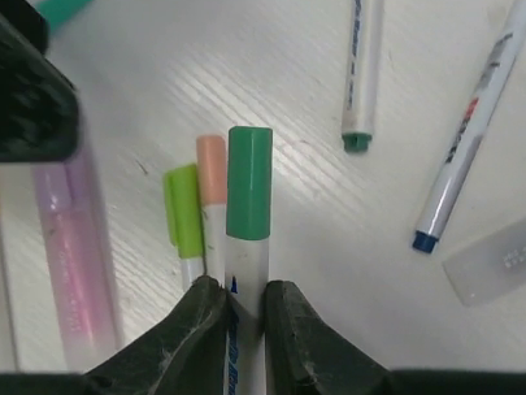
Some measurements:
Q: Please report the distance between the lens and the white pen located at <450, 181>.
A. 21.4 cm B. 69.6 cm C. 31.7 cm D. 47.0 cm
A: A. 21.4 cm
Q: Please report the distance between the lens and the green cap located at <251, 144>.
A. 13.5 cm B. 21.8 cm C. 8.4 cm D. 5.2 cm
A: A. 13.5 cm
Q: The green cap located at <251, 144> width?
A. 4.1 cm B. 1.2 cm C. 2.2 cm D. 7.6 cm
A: B. 1.2 cm
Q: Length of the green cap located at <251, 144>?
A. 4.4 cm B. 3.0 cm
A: B. 3.0 cm
